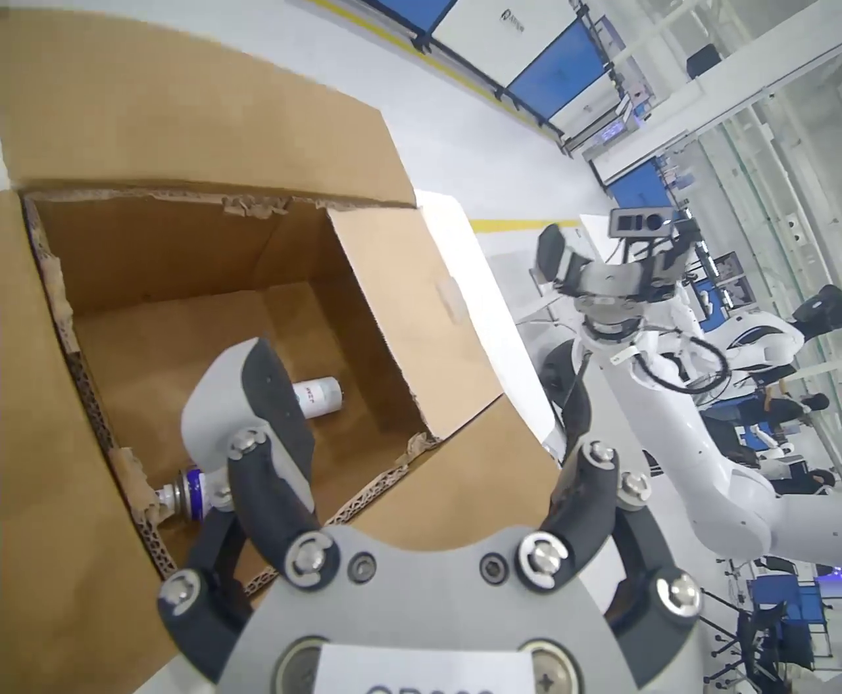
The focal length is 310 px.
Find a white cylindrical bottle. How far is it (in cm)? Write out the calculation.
Pixel: (320, 397)
Edge pixels: (315, 379), (323, 415)
Span in pixels = √((323 - 315)² + (415 - 379)²) = 37 px
Actual span ≈ 3.9 cm
Distance from the camera = focal length × actual span / span in pixels = 310 × 3.9 / 37 = 32.7 cm
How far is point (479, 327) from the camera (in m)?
0.65
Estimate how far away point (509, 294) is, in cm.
213.3
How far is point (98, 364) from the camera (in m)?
0.24
